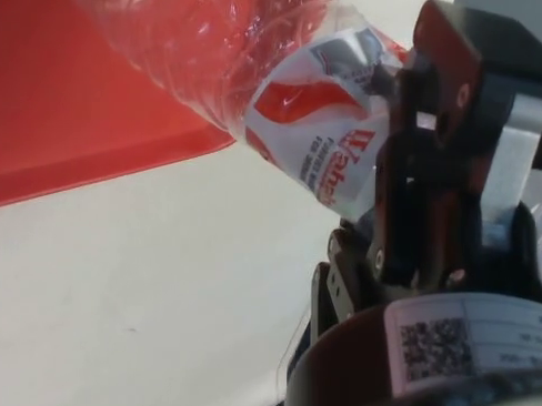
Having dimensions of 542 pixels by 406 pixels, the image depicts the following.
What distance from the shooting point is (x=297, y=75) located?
0.722ft

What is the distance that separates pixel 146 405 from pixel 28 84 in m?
0.38

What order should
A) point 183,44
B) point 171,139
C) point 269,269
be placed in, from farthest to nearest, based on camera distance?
point 269,269, point 171,139, point 183,44

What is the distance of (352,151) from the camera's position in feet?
0.67

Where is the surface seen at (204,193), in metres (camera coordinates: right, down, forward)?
(-0.047, -0.007, 0.487)

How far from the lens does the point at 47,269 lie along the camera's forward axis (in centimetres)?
42.0

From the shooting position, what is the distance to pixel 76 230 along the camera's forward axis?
1.365ft

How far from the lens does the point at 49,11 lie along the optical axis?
1.023 ft

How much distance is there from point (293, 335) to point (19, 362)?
38.4 cm

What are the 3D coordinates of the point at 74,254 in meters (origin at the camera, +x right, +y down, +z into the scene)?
(-0.121, 0.032, 0.429)

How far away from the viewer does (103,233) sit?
1.433ft

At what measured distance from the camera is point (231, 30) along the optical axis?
24.1 centimetres

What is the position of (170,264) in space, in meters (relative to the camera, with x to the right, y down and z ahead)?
(-0.075, 0.046, 0.512)

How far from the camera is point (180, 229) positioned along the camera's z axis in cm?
49.3

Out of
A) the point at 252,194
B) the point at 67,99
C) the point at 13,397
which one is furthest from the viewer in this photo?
the point at 252,194

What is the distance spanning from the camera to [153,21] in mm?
265

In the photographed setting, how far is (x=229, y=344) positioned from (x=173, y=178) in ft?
0.89

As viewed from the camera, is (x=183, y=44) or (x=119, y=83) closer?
(x=183, y=44)

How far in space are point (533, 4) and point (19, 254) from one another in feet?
2.98

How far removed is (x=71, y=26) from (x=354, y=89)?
171mm

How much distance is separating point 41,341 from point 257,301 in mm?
243
